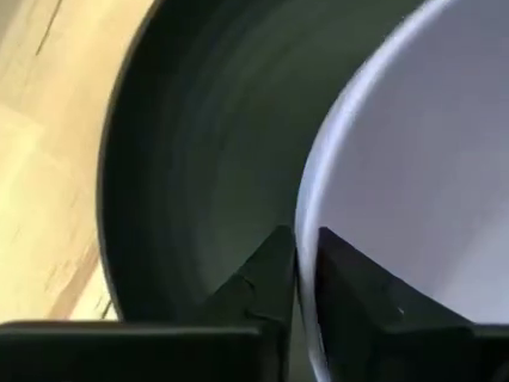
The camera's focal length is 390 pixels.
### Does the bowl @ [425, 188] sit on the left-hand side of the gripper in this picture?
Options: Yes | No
No

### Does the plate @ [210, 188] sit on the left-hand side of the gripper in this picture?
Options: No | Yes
Yes

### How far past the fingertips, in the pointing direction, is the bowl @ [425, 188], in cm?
1.2 cm.

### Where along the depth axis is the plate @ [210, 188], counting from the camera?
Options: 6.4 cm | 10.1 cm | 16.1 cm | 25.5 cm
16.1 cm

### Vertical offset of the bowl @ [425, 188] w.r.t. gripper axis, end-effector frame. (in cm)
Up 1.3 cm.

